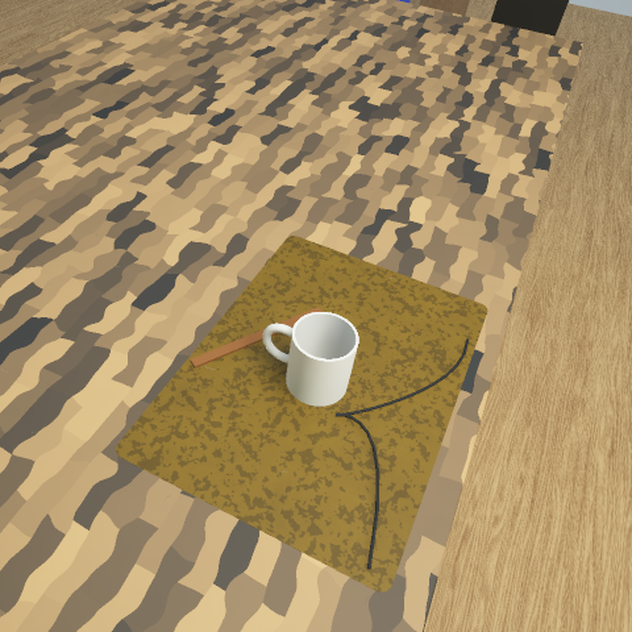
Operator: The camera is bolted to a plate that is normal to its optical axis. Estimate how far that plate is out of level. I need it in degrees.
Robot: 45
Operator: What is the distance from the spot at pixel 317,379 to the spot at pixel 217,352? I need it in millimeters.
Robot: 141
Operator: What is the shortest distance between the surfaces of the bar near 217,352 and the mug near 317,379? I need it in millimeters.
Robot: 37
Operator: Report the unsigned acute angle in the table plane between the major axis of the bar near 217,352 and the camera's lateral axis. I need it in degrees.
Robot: 35
